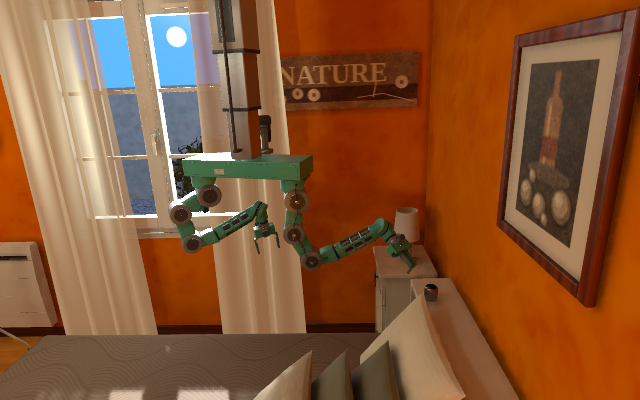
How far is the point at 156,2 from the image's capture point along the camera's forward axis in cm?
216.2

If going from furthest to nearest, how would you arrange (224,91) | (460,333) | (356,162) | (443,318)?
1. (356,162)
2. (224,91)
3. (443,318)
4. (460,333)

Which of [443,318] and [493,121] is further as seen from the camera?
[443,318]

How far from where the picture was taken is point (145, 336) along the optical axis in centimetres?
191.4

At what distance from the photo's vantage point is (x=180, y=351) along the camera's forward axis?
179.4cm

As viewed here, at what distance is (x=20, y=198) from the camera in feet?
8.401

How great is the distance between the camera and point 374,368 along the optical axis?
132.2cm

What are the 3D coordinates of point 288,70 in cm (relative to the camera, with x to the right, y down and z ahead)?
(-17.9, -73.6, 223.9)

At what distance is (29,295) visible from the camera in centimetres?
263.2

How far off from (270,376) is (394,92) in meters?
1.610

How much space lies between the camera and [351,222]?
8.265ft

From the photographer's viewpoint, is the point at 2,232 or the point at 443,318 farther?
the point at 2,232

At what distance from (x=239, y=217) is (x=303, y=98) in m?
0.788

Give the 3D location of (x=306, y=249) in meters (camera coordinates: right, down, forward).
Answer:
(-0.064, 0.234, 1.863)

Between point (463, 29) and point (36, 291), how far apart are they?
9.771ft

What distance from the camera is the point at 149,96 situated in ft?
7.556

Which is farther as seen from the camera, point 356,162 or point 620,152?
point 356,162

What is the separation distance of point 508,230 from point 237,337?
4.287 ft

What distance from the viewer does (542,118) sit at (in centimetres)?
100.5

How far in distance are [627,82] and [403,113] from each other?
5.373 feet

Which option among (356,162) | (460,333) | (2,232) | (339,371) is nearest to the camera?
(339,371)

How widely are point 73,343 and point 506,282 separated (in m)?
1.929

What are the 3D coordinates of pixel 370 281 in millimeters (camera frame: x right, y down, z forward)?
(338, 546, 2638)
